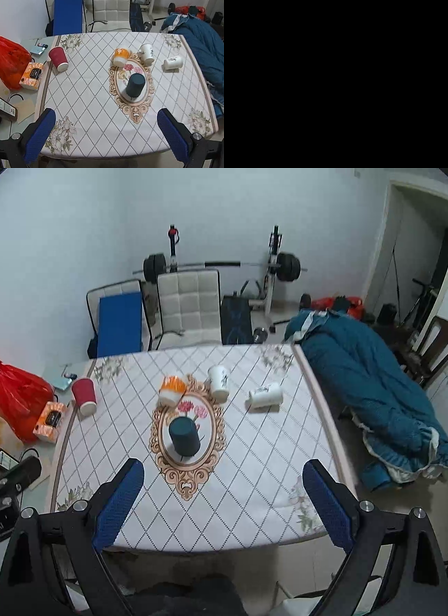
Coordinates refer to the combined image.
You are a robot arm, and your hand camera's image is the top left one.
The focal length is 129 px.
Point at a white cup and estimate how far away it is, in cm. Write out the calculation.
Location: (147, 52)
Opposite edges: (143, 44), (148, 66)
Size in the image = √((148 - 143)² + (66 - 44)²) = 23 px
Actual size ≈ 11.5 cm
Depth = focal length × actual size / size in the image = 129 × 11.5 / 23 = 64.5 cm
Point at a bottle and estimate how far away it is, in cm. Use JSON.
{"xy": [1, 107], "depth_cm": 37.3}
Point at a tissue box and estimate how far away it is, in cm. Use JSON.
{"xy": [32, 73], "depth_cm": 55.0}
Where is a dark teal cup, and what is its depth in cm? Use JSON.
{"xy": [135, 85], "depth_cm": 47.2}
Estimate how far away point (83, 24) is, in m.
1.254
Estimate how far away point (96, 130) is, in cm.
46.0
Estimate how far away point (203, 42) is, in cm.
128.0
